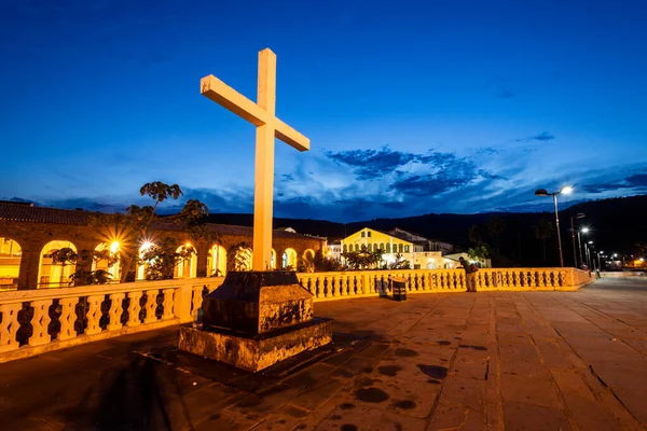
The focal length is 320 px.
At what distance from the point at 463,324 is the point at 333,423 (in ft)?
14.9

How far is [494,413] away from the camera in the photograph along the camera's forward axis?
2539 mm

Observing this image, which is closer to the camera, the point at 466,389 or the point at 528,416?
the point at 528,416

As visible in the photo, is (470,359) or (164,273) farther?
(164,273)

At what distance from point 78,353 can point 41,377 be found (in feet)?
2.86

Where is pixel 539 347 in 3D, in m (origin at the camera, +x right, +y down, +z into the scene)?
(3.02, 1.85, 4.45)

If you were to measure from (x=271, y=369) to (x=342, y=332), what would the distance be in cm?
220

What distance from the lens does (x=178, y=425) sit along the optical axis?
2322mm

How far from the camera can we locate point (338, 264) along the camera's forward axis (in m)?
16.2

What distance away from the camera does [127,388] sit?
2.96m

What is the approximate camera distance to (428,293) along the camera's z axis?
1219 cm

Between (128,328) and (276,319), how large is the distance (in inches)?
118

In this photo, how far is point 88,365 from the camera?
361 cm

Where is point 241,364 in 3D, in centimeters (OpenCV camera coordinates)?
(-90, 163, 348)

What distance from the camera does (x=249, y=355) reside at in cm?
342

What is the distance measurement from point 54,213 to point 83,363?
22.1 meters

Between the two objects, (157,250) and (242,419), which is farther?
(157,250)

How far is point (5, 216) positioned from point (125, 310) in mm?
17619

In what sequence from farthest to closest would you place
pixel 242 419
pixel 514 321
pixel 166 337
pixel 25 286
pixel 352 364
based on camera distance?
1. pixel 25 286
2. pixel 514 321
3. pixel 166 337
4. pixel 352 364
5. pixel 242 419

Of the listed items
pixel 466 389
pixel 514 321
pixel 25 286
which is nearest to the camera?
pixel 466 389

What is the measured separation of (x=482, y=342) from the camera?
15.6 feet

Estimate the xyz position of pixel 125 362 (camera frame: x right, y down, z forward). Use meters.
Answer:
(-2.31, 1.72, 3.71)

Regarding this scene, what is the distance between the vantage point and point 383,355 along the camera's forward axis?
161 inches
